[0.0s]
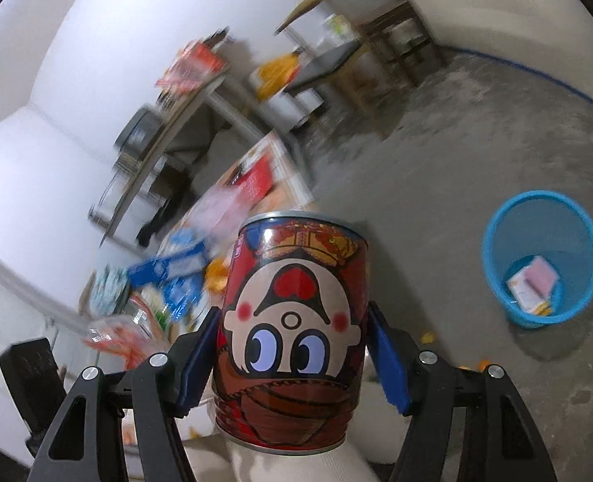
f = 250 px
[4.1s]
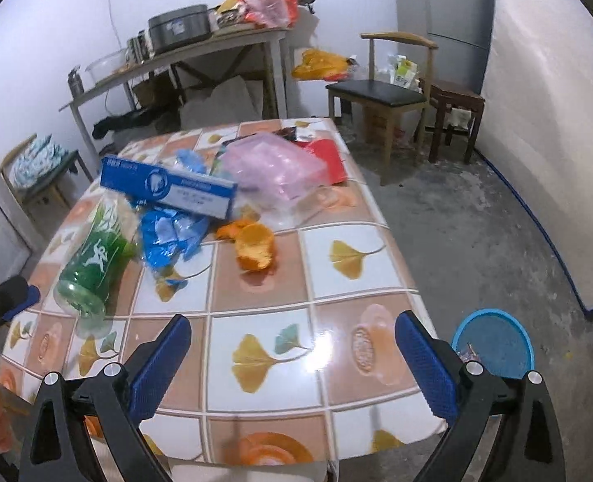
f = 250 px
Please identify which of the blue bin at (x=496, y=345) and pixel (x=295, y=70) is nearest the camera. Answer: The blue bin at (x=496, y=345)
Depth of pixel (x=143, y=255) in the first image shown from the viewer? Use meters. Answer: 1.5 metres
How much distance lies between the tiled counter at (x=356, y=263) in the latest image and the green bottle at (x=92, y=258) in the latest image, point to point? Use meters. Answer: 0.3 metres
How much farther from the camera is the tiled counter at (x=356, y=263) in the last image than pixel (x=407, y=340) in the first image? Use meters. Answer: 0.2 metres
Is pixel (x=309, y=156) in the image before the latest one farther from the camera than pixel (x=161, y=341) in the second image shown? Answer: Yes
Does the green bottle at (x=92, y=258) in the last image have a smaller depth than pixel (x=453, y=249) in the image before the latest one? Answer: Yes
